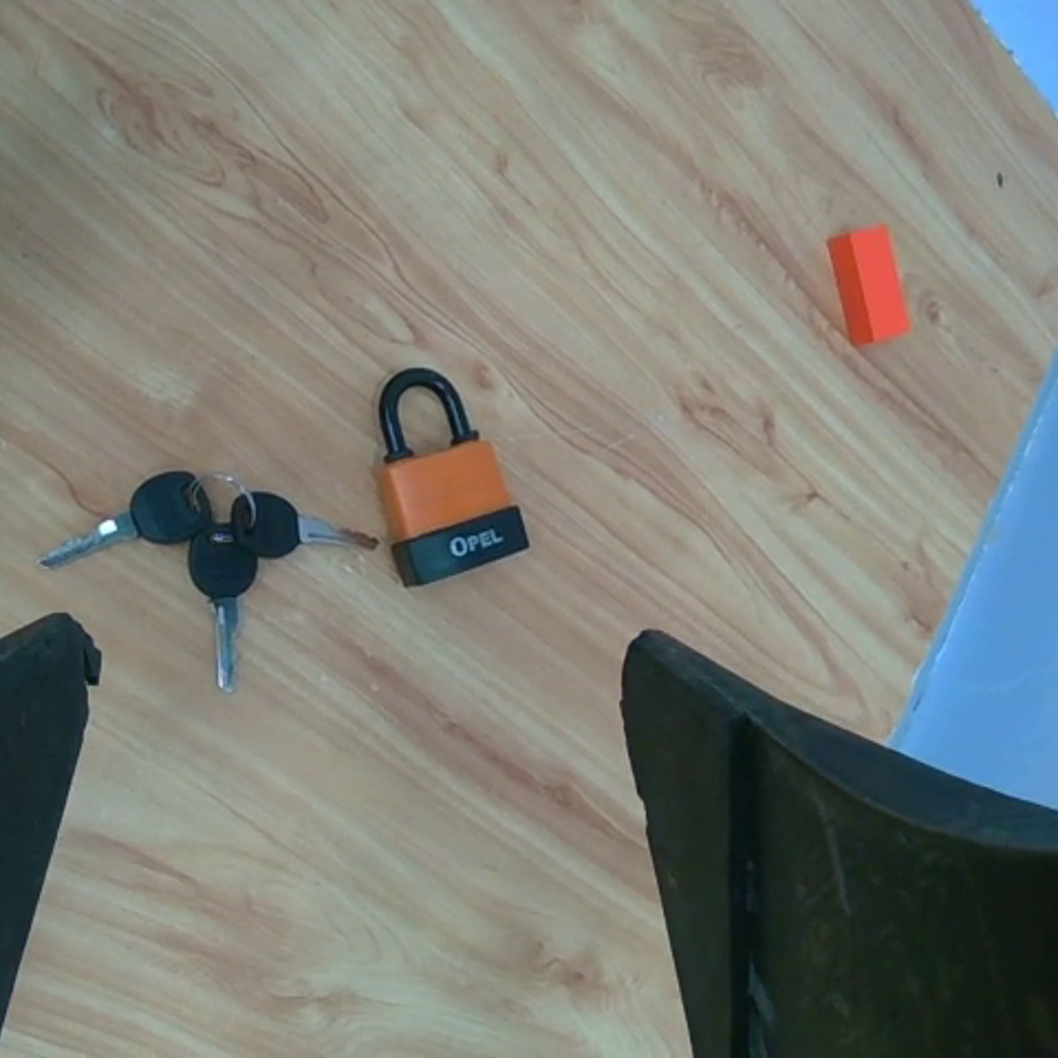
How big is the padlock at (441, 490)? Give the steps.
Physical size ≈ 7.3 cm
Opposite edges: (402, 371), (468, 569)
Apparent size = √((468 - 402)² + (569 - 371)²) = 209 px
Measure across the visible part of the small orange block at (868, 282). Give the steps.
Physical size ≈ 4.9 cm
Opposite edges: (857, 232), (881, 339)
Apparent size = √((881 - 857)² + (339 - 232)²) = 110 px
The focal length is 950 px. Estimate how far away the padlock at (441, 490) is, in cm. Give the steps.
Distance from the camera = focal length · physical size / apparent size = 950 · 7.3 / 209 = 33.2 cm
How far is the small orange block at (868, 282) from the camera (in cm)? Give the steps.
Distance from the camera = focal length · physical size / apparent size = 950 · 4.9 / 110 = 42.3 cm
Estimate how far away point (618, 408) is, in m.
0.378
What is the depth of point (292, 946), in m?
0.316
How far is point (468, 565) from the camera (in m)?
0.320
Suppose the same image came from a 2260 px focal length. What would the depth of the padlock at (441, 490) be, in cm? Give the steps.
Distance from the camera = focal length · physical size / apparent size = 2260 · 7.3 / 209 = 78.9 cm
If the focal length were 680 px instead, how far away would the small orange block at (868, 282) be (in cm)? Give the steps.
Distance from the camera = focal length · physical size / apparent size = 680 · 4.9 / 110 = 30.3 cm
